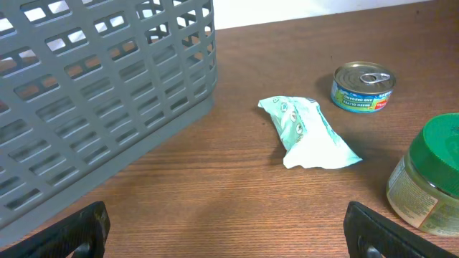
- up or down in the cam view to aim at the basket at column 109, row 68
- Up.
- what sideways move puts the gripper in line with the green-lidded jar in cm? Roughly is fine. Spell it out.
- Right fifteen centimetres.
- Give the along-axis distance from the fingertip plane to the basket. Report lengths in cm. Roughly is fine. Spell it out.
- Fourteen centimetres.
